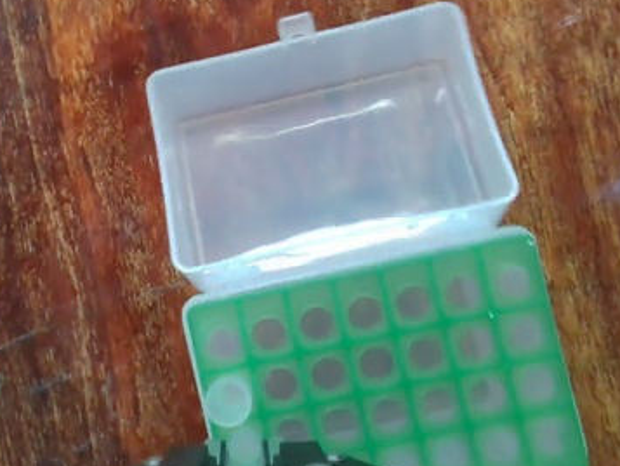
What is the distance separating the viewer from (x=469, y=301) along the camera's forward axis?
0.27 meters

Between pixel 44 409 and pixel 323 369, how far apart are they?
0.664 ft

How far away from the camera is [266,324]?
26.5cm

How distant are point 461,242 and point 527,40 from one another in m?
0.18

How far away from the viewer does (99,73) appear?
0.41 metres

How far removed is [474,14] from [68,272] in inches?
9.70

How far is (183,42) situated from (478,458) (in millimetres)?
254

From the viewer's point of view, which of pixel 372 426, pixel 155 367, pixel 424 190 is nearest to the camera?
pixel 372 426

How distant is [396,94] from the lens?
1.226 ft

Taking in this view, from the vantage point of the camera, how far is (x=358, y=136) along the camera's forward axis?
0.37 metres

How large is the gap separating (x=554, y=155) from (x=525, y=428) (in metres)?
0.18

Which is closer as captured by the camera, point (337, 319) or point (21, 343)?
point (337, 319)

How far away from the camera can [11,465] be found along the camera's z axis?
15.70 inches

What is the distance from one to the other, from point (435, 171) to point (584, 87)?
97mm

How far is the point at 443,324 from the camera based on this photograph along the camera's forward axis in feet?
0.87

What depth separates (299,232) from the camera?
0.37m

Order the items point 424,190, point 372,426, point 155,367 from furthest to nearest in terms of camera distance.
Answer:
point 155,367
point 424,190
point 372,426

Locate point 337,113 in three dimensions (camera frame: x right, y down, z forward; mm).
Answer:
(13, -56, 371)

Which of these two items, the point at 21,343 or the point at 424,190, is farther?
the point at 21,343

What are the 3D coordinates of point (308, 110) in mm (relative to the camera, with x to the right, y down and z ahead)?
(-1, -58, 372)

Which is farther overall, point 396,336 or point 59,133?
point 59,133

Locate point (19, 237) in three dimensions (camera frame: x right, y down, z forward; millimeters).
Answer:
(-152, 2, 403)

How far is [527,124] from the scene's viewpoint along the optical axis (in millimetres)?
404
